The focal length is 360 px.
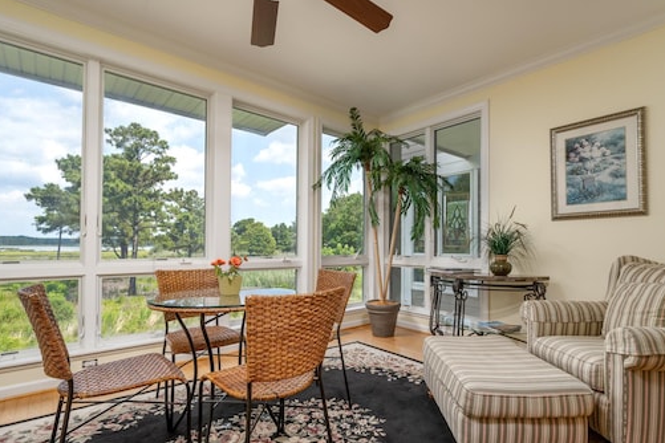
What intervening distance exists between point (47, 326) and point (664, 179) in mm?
3848

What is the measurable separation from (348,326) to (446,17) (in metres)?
3.46

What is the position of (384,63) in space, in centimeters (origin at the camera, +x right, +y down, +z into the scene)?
(53, -154, 355)

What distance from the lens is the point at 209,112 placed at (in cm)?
375

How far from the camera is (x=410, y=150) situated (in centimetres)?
472

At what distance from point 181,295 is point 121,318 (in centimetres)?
106

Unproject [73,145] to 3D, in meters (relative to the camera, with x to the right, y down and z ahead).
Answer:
(-2.01, -0.59, 3.06)

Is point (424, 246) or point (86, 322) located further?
point (424, 246)

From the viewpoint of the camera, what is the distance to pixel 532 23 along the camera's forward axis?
2.79 m

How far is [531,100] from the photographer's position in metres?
3.39

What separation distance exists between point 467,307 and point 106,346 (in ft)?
11.2

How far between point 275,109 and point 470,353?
10.6 feet

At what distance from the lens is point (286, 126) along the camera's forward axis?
14.2ft

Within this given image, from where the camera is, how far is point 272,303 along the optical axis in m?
1.40

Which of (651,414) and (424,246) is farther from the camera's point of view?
(424,246)

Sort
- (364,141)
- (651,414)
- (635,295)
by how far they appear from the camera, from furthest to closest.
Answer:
(364,141)
(635,295)
(651,414)

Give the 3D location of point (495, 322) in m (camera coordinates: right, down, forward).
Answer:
(1.50, 0.93, 3.07)

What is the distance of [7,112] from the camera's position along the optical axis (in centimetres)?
287

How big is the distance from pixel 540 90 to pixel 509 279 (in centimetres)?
185

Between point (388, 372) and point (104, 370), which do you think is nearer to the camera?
point (104, 370)

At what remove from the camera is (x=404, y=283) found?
4648 mm

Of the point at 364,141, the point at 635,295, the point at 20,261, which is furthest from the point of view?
the point at 364,141

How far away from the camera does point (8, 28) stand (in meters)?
2.78
